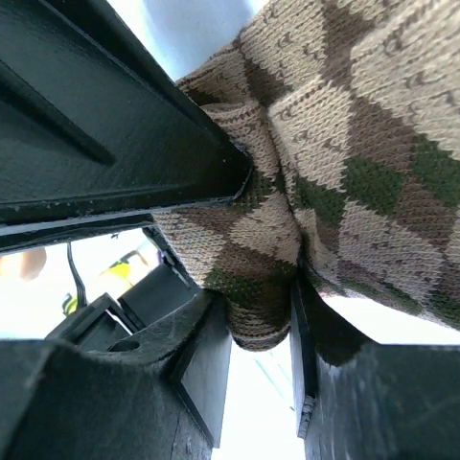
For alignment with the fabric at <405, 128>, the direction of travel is right.
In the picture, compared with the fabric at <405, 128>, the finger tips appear lower.
